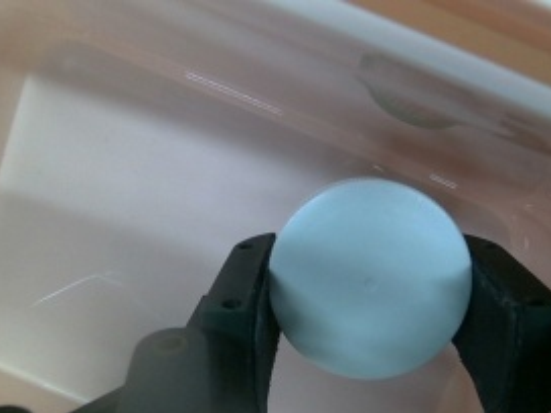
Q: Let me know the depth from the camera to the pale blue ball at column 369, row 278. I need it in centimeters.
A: 9 cm
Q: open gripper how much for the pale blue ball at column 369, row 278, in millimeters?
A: 40 mm
